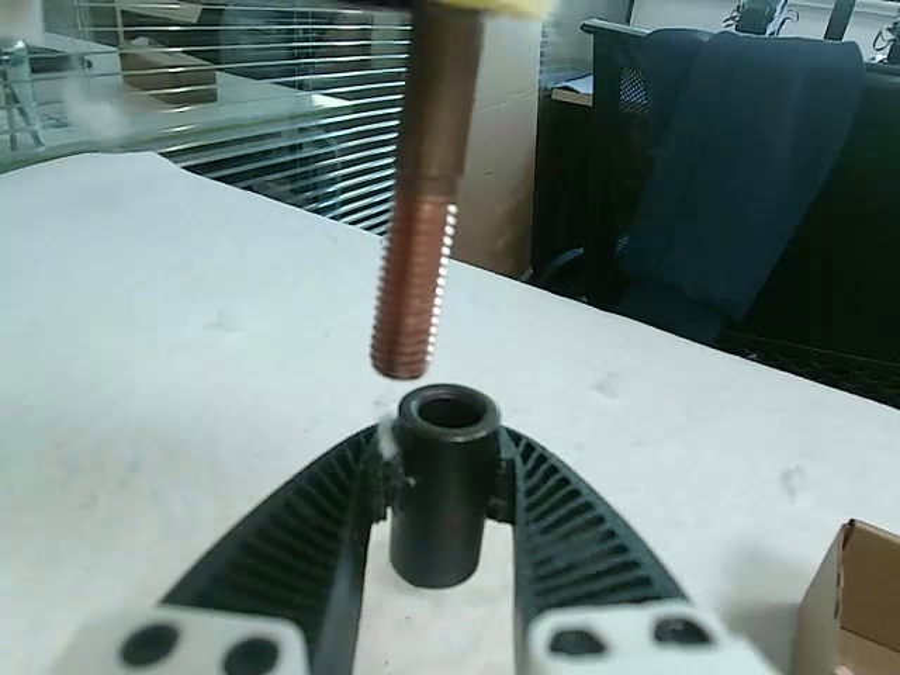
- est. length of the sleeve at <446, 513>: 1.7 in
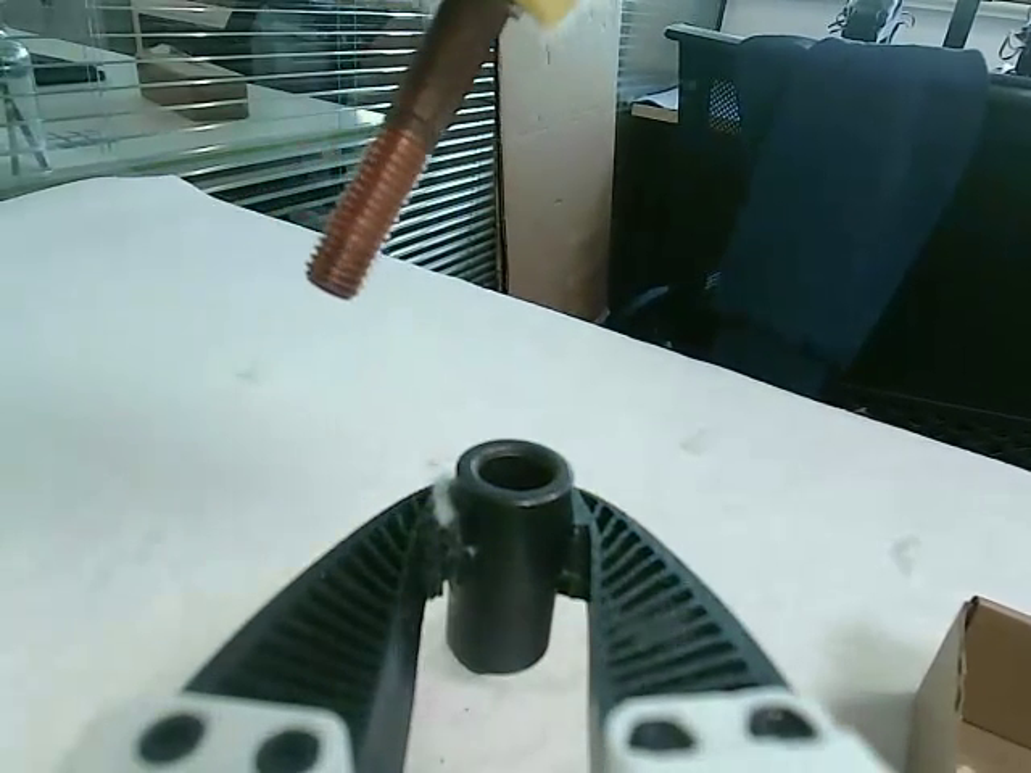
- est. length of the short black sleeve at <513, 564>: 1.6 in
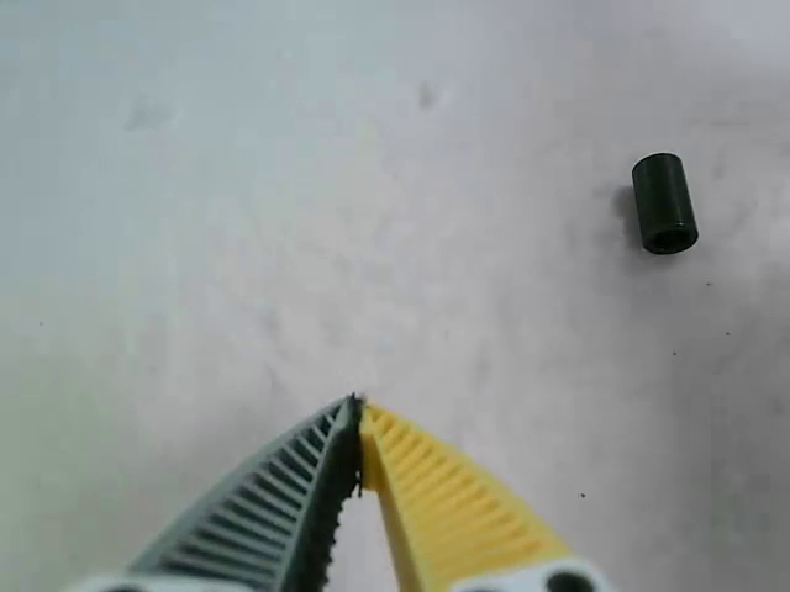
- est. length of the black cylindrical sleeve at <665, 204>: 1.5 in
